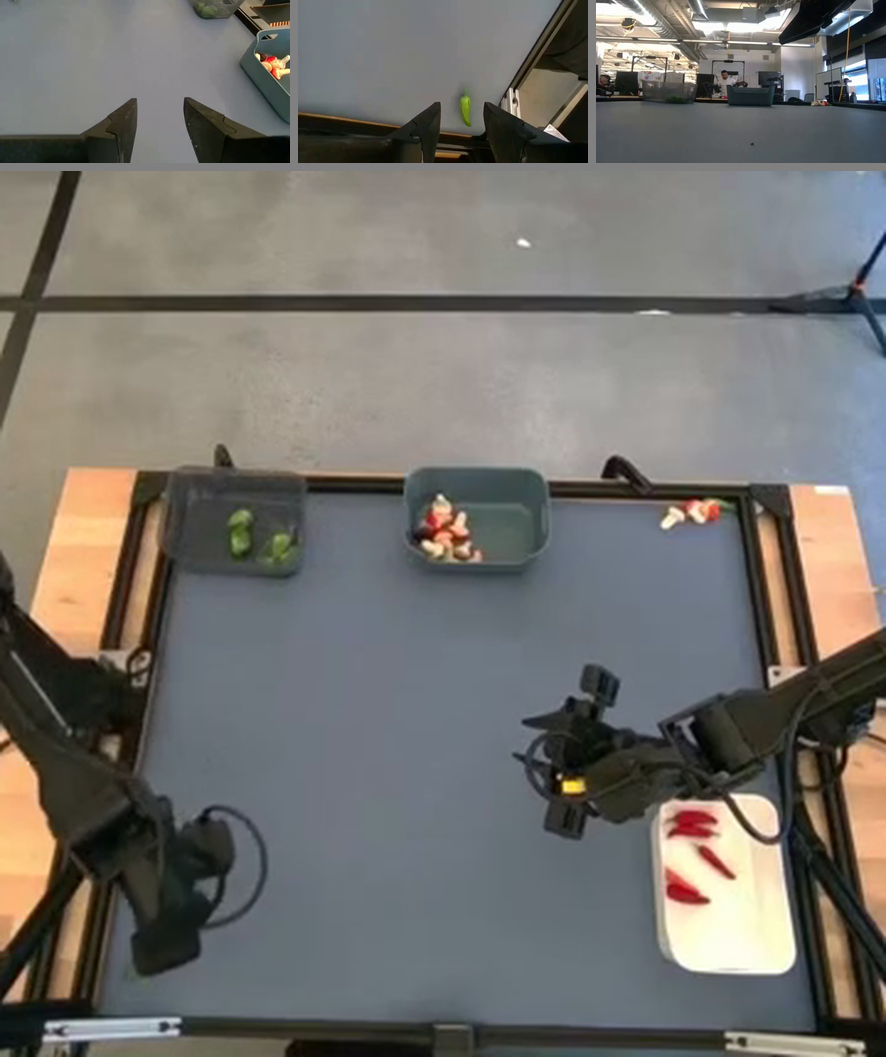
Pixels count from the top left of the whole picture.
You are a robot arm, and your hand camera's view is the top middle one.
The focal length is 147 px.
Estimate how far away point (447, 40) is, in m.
0.171
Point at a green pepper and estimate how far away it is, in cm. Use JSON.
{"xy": [465, 110], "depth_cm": 20.9}
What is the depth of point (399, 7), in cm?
14.2
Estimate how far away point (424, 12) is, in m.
0.150
